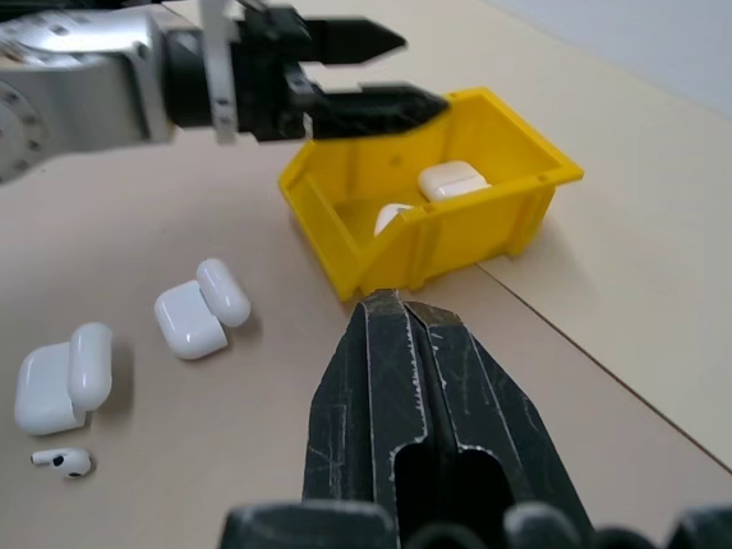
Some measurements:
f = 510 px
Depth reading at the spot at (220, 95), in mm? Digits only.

239

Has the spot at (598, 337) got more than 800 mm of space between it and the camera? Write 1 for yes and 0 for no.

0

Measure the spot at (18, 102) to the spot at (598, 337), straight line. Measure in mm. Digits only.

356

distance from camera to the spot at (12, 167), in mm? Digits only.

228

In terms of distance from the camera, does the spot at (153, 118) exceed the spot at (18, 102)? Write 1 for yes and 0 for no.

1

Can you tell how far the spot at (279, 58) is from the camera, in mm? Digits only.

243

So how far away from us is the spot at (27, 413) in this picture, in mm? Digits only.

251

